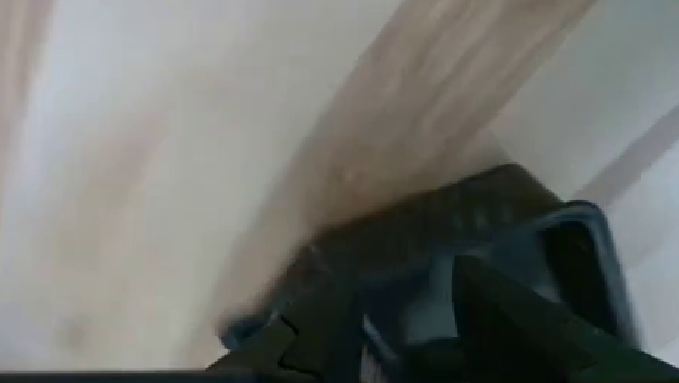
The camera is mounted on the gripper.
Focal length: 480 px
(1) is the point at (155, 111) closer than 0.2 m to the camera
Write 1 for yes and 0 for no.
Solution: 1
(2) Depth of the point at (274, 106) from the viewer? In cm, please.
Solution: 16 cm
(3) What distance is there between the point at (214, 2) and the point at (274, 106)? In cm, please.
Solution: 4 cm
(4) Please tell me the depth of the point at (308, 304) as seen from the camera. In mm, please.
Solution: 80 mm
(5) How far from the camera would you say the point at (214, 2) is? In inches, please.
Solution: 6 in
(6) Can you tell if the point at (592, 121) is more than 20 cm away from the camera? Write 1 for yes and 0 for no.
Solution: 0
